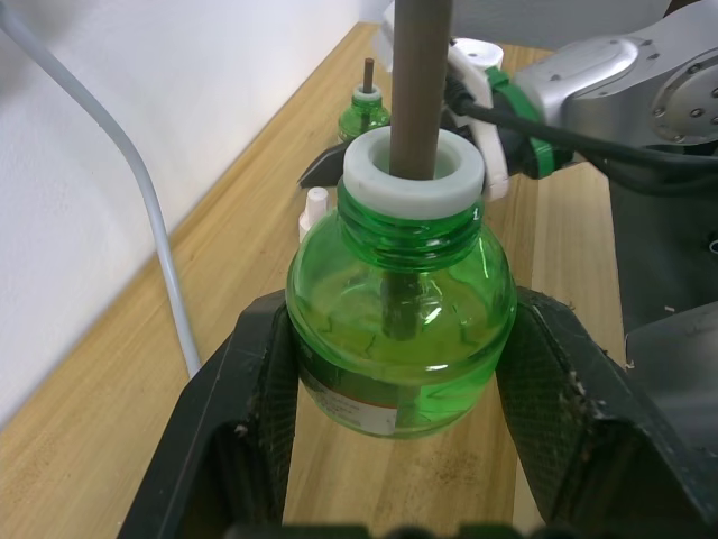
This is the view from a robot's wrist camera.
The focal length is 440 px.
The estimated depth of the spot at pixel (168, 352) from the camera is twenty-four centimetres.
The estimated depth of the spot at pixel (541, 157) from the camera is twenty-three centimetres.
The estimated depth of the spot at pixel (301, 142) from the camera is thirty-seven centimetres.
